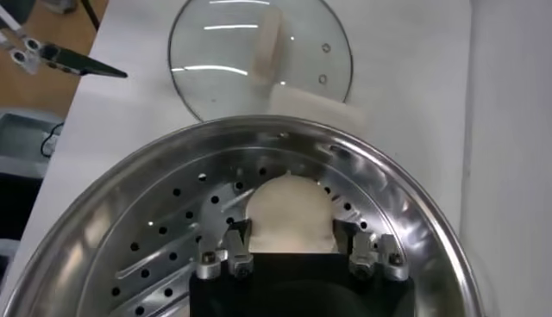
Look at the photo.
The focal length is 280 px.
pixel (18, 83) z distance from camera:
42.3 inches
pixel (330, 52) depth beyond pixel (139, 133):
2.3 inches
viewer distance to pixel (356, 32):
18.3 inches
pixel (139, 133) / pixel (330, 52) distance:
12.3 inches
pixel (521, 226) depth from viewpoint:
13.9 inches
